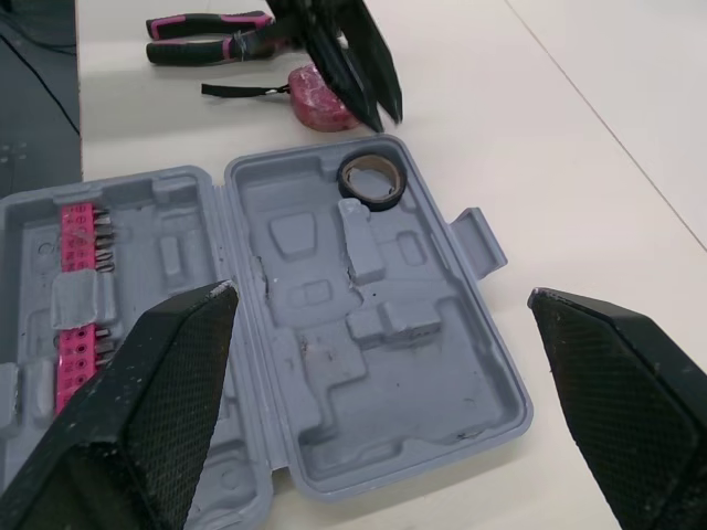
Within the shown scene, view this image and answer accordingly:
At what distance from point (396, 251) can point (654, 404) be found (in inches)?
7.92

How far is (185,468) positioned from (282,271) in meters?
0.183

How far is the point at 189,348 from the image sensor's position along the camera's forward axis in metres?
0.072

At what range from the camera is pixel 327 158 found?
0.900ft

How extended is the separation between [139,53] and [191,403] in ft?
1.181

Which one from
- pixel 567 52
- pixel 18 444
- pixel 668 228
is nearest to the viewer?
pixel 18 444

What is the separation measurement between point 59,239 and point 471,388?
0.805 ft

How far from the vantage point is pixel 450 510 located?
0.665ft

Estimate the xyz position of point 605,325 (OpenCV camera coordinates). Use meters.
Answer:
(0.043, 0.009, 0.073)

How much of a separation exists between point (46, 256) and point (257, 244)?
11.7 cm

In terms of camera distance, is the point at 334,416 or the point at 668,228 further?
the point at 668,228

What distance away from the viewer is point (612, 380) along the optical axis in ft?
0.233

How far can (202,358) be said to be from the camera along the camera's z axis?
0.254ft

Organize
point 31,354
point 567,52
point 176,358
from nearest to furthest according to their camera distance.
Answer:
1. point 176,358
2. point 31,354
3. point 567,52

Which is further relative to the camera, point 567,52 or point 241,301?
point 567,52

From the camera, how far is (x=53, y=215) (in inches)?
9.74

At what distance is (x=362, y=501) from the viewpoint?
0.661ft

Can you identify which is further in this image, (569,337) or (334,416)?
(334,416)

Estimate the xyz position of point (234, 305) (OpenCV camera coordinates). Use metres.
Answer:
(-0.028, 0.008, 0.100)

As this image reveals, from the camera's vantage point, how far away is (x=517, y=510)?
0.671ft

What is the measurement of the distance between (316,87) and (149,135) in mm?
122

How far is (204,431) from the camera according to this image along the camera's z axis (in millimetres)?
78

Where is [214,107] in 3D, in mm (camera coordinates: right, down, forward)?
(-103, -121, 316)
